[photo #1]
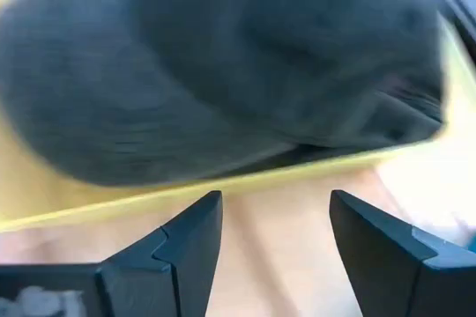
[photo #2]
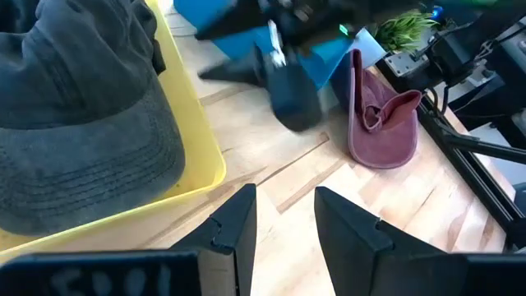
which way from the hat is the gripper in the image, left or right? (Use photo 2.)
Left.

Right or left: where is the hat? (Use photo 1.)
Left.

